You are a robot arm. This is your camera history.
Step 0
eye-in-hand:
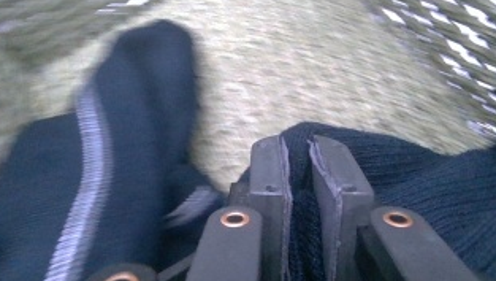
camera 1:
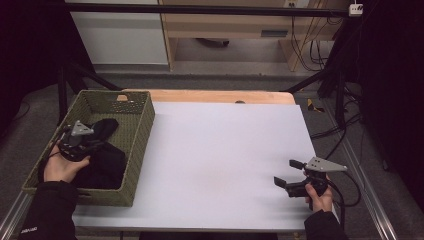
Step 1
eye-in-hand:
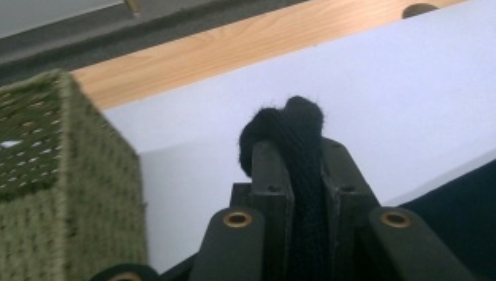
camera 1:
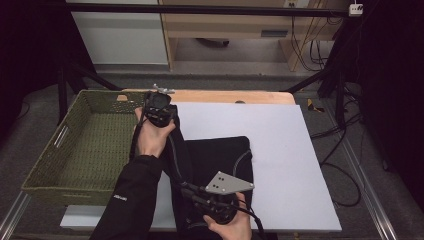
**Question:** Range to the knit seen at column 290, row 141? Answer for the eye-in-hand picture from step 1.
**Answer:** About 9.7 cm from the camera.

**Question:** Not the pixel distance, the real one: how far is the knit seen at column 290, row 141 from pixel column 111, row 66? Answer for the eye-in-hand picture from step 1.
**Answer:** My estimate is 39.8 cm.

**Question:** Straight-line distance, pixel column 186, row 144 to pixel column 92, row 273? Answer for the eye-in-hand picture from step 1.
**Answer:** Approximately 16.2 cm.

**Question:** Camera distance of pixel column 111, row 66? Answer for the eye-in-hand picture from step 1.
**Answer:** Roughly 43.8 cm.

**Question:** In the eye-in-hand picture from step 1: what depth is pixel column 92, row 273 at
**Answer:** About 19.4 cm from the camera.

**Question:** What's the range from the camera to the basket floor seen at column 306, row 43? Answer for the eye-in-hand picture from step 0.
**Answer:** Close to 23.4 cm.

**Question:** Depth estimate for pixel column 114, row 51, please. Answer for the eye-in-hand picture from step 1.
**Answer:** 133.0 cm, roughly.

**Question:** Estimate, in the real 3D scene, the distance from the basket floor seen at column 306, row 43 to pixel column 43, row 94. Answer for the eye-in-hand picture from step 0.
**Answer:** ~20.3 cm

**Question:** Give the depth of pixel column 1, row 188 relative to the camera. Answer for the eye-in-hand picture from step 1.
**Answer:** Looks like 32.3 cm.

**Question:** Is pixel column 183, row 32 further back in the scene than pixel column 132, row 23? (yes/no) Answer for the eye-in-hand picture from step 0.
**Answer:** no

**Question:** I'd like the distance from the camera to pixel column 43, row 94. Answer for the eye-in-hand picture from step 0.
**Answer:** Estimated at 27.1 cm.

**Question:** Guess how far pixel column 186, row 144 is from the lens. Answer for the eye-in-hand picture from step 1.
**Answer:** The depth is 33.8 cm.

